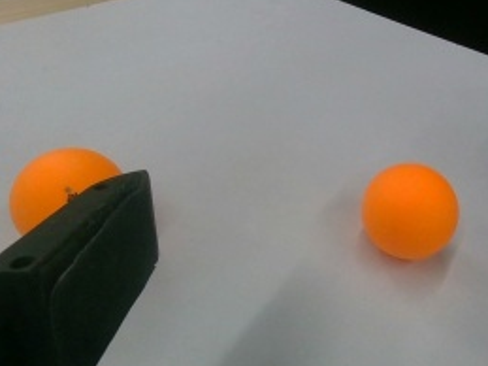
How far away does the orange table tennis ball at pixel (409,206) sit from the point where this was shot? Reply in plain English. The camera sees the orange table tennis ball at pixel (409,206) at a depth of 0.157 m.
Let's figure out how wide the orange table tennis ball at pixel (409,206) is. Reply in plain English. The estimated width of the orange table tennis ball at pixel (409,206) is 0.038 m.
